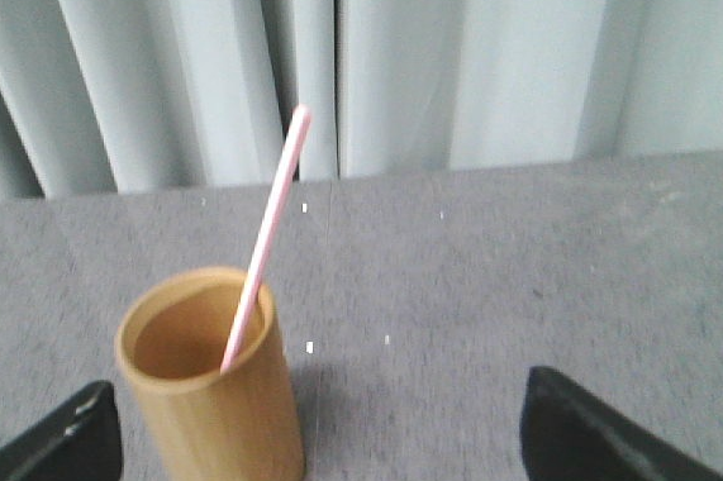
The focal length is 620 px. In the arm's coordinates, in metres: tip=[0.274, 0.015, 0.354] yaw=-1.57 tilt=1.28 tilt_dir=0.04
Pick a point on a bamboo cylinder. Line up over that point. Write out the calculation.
Bamboo cylinder: at (226, 432)
Where the gripper would land: below the image
Gap right in the image ~ -0.073 m
Gap up in the image ~ 0.113 m
Image right, in the arm's axes = (cos(yaw), sin(yaw)) = (cos(-1.57), sin(-1.57)) = (0.001, -1.000)
Image up, in the arm's axes = (-sin(yaw), cos(yaw)) = (1.000, 0.001)
Move = gap right * image right + gap up * image up = -0.073 * (0.001, -1.000) + 0.113 * (1.000, 0.001) = (0.113, 0.073) m
Goal = tip + move = (0.274, 0.015) + (0.113, 0.073) = (0.387, 0.088) m
Distance to move = sqrt(0.113**2 + 0.073**2) = 0.135 m
Lined up before the move (within 0.02 m)? 0.135 >= 0.02, so no
